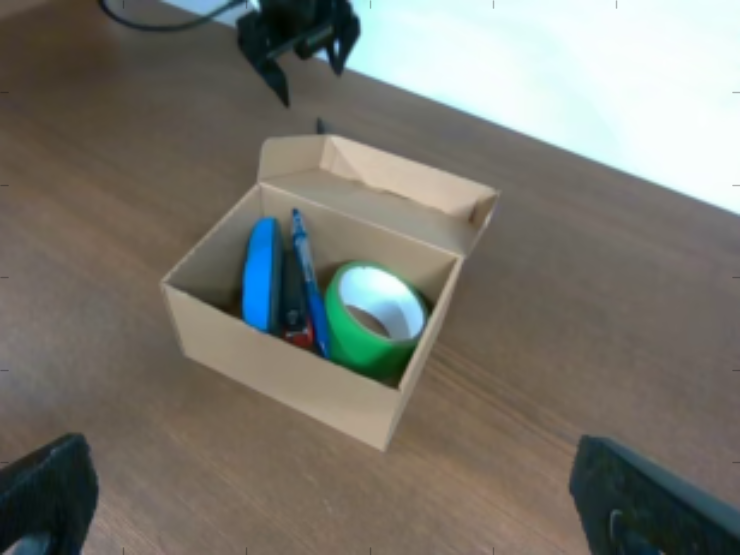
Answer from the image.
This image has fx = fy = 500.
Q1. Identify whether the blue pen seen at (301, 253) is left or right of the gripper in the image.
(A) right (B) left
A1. B

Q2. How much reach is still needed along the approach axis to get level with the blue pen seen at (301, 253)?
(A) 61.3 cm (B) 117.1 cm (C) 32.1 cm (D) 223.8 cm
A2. C

